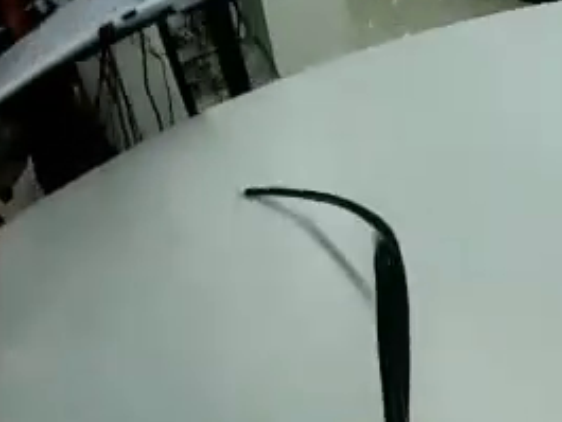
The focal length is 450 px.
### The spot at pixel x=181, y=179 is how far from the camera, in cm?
about 41.5 cm

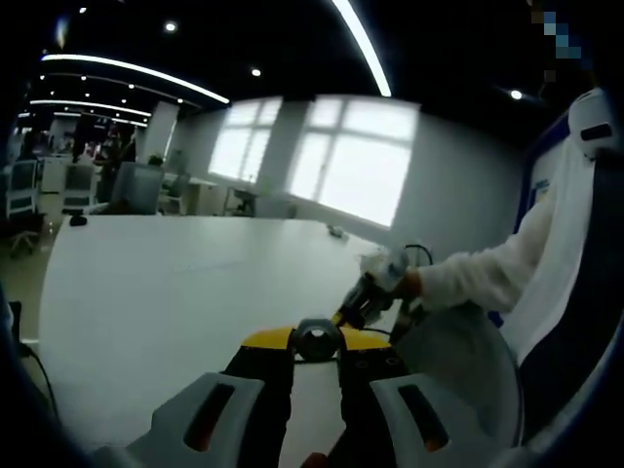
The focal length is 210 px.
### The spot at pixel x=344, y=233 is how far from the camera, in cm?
about 203.1 cm

